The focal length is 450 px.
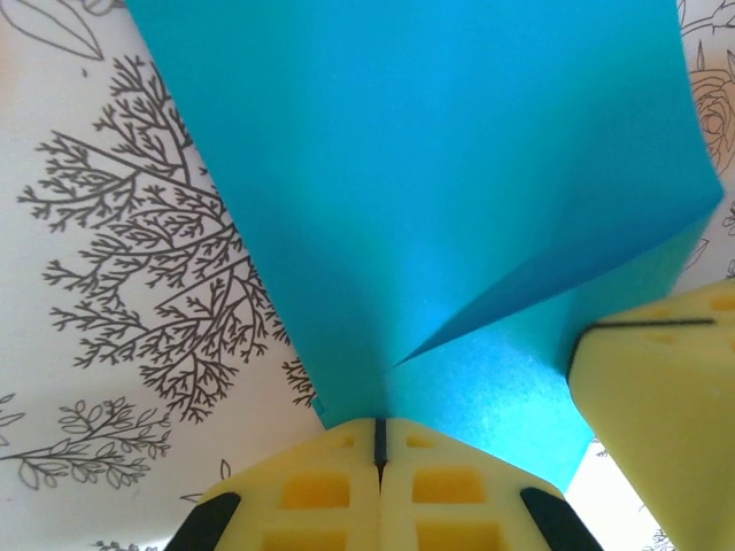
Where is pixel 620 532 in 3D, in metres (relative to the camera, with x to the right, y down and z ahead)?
(0.075, 0.077, 0.134)

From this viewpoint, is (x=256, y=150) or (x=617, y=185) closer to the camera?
(x=256, y=150)

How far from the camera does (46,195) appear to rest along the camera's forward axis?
0.06 m

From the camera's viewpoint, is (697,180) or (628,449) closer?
(628,449)

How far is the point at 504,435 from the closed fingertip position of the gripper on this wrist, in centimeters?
2.9

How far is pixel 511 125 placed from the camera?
3.27 inches

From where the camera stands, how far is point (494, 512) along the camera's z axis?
0.190 feet

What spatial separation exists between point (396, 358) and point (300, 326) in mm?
21

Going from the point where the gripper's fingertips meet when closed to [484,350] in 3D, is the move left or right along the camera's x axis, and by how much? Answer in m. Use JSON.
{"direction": "right", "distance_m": 0.022}

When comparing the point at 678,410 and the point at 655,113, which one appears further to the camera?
the point at 655,113

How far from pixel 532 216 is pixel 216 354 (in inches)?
2.59

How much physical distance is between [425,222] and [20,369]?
7.0cm

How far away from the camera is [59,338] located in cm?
6.9

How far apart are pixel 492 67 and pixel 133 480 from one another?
9.7 centimetres

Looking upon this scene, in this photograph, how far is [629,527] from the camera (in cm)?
13.5

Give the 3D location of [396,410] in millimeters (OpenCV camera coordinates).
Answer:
(5, 28, 92)

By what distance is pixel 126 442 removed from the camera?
0.08 m

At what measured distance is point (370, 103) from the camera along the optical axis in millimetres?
73

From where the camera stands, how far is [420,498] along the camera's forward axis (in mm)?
72

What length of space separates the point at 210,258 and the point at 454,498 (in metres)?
0.06

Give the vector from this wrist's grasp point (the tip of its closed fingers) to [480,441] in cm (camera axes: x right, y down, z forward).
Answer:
(2.3, 0.3, 0.6)

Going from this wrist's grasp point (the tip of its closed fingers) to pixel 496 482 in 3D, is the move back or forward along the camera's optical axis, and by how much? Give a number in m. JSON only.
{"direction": "back", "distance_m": 0.029}

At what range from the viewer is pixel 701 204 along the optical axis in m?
0.10

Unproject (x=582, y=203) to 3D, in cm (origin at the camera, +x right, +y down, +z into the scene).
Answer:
(4.4, -1.5, 9.3)

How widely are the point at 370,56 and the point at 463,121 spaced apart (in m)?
0.02
